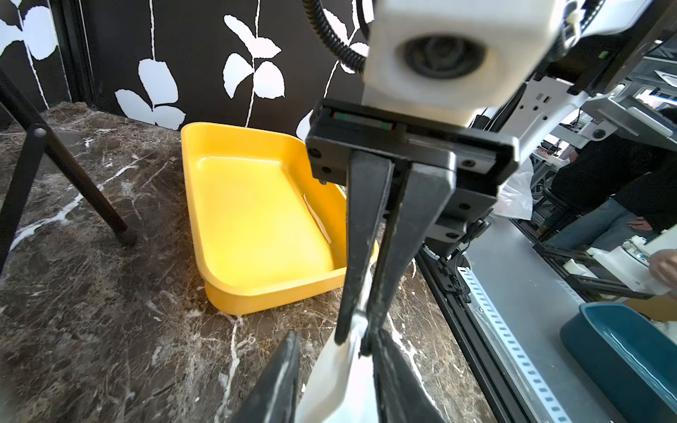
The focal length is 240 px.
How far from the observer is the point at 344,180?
0.409ft

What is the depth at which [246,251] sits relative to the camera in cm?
35.6

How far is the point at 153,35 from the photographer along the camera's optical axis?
0.491m

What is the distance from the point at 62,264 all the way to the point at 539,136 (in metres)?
0.610

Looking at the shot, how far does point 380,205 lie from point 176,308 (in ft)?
0.922

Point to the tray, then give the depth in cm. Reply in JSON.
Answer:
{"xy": [256, 289], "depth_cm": 24.3}

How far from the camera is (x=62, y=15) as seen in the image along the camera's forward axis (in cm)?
43.8

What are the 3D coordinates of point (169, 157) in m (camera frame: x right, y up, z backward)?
(-0.311, 0.085, -0.454)

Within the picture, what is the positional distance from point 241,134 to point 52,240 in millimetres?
315

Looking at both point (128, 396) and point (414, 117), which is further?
point (128, 396)

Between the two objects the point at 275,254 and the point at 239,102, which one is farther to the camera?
the point at 239,102

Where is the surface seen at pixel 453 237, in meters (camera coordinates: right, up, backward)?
(0.072, -0.018, -0.140)

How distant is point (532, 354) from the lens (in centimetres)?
41.1

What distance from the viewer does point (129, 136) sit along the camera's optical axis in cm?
45.8

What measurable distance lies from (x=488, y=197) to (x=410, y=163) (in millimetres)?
43

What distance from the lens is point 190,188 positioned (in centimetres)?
31.3

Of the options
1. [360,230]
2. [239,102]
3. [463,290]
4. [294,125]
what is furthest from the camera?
[294,125]

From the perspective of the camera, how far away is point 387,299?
95 millimetres
